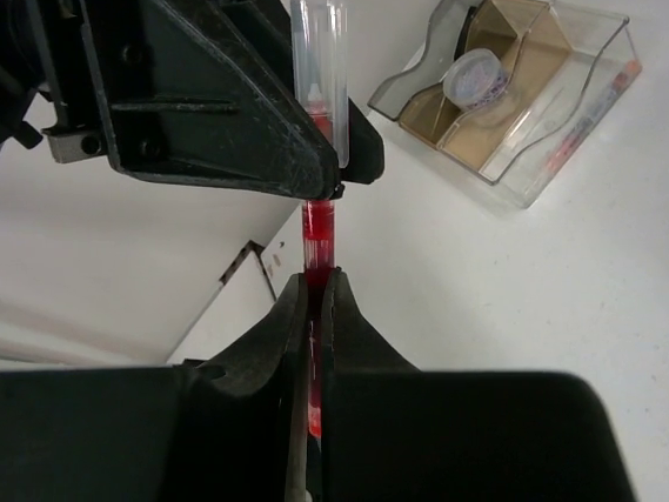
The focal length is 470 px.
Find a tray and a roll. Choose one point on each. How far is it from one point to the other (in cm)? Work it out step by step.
Tray: pixel (425, 72), depth ~ 54.3 cm
Roll: pixel (477, 78), depth ~ 45.4 cm
Gap across the image ~ 4.9 cm
Depth gap = 54.3 - 45.4 = 8.9 cm
Total distance = sqrt(gap across the image**2 + depth gap**2) = sqrt(4.9**2 + 8.9**2) = 10.2 cm
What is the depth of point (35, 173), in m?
0.59
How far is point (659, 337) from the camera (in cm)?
30.3
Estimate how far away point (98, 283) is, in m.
0.70
